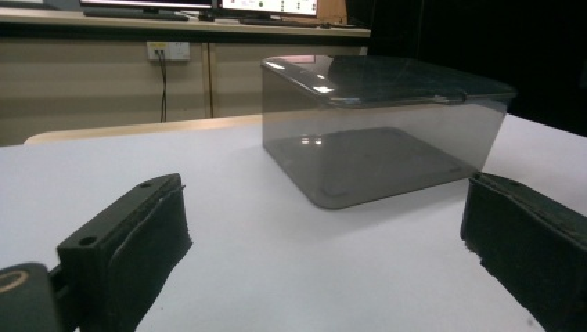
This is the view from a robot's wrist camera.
Query: how far behind the spot at pixel (69,44), depth-wise, is the spot at pixel (352,21)?
Result: Depth difference is 87.0 centimeters.
Query: how far apart the box at (380,130) and the spot at pixel (69,44)
Result: I'd say 136.7 centimeters.
Query: Estimate how far from the lens the box at (380,130) is.
Result: The box at (380,130) sits about 24.2 centimeters away.
Query: Let me know the depth of the spot at pixel (157,256).
Result: Its depth is about 7.7 centimeters.
Query: Say how much deeper the spot at pixel (274,20) sits than the spot at pixel (547,119).
Result: About 69.0 centimeters.
Query: Depth estimate for the spot at pixel (258,288), please.
Result: Close to 18.9 centimeters.
Query: Let me know the depth of the spot at pixel (126,152).
Result: The camera is 33.6 centimeters from the spot at pixel (126,152).
Query: The spot at pixel (547,119) to the spot at pixel (258,288), how far?
Result: Roughly 125.2 centimeters.
